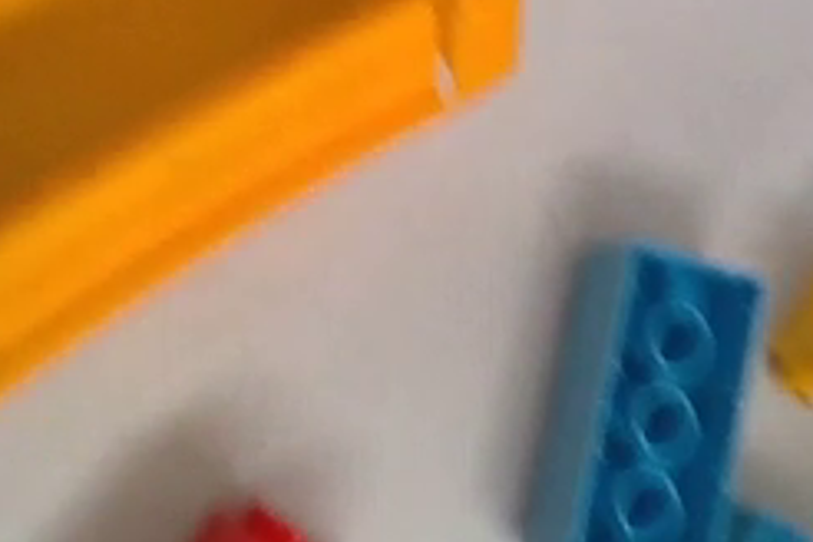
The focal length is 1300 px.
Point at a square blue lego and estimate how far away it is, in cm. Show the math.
Pixel: (632, 490)
Endpoints: (554, 402), (736, 439)
Size in pixels = √((736 - 554)² + (439 - 402)²) = 186 px
Actual size ≈ 3.6 cm
Distance from the camera = focal length × actual size / size in pixels = 1300 × 3.6 / 186 = 25.2 cm
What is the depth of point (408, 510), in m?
0.249
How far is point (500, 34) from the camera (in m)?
0.220
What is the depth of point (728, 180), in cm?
28.3
